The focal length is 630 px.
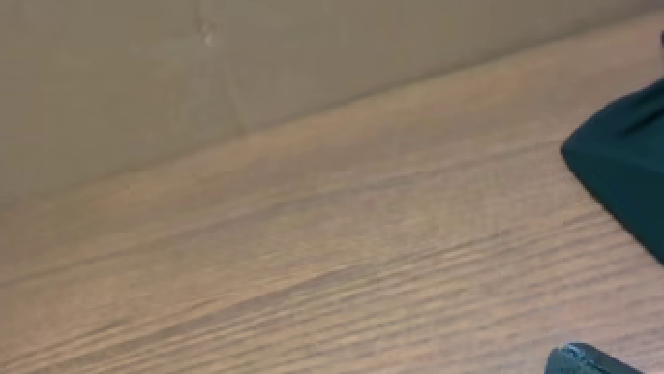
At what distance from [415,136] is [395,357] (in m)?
0.235

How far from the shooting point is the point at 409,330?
35.7cm

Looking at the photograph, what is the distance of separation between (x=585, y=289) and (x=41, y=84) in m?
0.517

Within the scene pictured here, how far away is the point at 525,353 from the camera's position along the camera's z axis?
32.3cm

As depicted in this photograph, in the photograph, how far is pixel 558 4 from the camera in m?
0.591

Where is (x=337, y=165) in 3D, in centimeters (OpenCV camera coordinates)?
(0.3, -1.8, 53.2)

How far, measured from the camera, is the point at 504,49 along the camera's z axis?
612mm

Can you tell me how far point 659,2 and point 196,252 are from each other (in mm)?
468

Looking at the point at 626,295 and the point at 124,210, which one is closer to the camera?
the point at 626,295

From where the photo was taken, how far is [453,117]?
1.786 feet

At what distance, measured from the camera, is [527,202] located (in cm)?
42.1

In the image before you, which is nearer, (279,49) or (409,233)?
(409,233)

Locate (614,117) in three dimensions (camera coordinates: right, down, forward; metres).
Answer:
(0.189, -0.048, 0.451)

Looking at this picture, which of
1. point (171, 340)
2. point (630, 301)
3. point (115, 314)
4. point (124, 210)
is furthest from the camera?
point (124, 210)

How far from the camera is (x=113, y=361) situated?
1.317ft

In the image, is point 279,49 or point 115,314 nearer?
point 115,314

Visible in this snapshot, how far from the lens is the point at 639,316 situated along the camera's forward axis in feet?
1.062

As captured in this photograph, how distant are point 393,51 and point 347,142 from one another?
0.109 meters

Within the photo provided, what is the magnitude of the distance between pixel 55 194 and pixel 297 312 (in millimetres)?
394

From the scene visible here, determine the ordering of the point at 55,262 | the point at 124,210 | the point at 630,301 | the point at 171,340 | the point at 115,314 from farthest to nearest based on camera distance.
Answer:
the point at 124,210
the point at 55,262
the point at 115,314
the point at 171,340
the point at 630,301

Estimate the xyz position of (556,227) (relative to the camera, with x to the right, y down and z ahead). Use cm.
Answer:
(13.0, 2.3, 39.2)

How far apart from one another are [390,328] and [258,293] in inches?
3.88

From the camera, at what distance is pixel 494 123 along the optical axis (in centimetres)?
51.6
